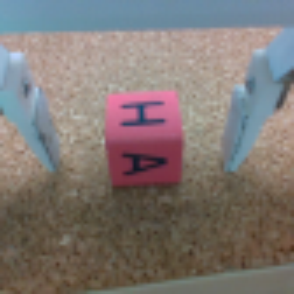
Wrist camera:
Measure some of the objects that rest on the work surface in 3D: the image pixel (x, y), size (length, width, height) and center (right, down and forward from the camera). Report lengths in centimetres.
- pink letter cube: [141, 131]; [3.5, 3.2, 3.8]; [-0.2, -0.3, 18.7] cm

